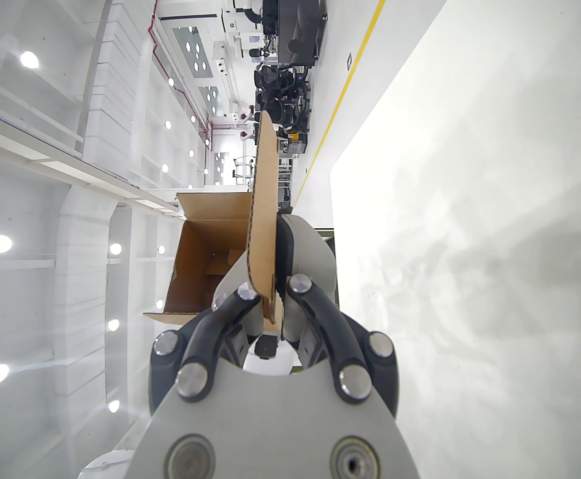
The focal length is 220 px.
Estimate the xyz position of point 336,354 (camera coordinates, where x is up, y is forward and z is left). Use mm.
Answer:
(-38, 63, -16)

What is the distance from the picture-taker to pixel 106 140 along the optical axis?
392.7 cm

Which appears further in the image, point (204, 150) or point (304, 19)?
point (204, 150)

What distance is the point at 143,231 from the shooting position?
4.760 metres

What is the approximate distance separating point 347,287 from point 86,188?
16.010 feet

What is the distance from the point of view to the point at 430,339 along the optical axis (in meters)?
0.261

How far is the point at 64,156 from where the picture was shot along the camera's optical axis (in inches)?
120.89

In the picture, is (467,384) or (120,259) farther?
(120,259)

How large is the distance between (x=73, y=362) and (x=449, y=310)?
5088 millimetres

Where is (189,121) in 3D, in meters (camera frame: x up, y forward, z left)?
(3.030, 6.249, 2.741)

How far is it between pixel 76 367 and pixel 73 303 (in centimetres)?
104.0

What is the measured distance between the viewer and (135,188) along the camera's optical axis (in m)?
4.178

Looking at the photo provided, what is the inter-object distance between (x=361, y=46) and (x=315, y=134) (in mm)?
1390

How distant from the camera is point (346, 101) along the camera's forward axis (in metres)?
1.959

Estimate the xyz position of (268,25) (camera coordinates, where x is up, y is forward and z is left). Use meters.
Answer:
(2.463, 2.555, 0.191)

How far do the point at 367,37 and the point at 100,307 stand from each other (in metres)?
5.444

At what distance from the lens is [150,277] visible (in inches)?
188.45

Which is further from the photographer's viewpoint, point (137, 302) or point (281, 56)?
point (137, 302)

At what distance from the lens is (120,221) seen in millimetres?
4483

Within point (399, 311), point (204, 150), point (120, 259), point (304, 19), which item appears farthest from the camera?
point (204, 150)

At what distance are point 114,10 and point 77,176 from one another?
346.1cm

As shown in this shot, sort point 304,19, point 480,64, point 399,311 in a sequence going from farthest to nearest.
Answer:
point 304,19 → point 399,311 → point 480,64

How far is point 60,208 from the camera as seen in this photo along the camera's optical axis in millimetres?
3605
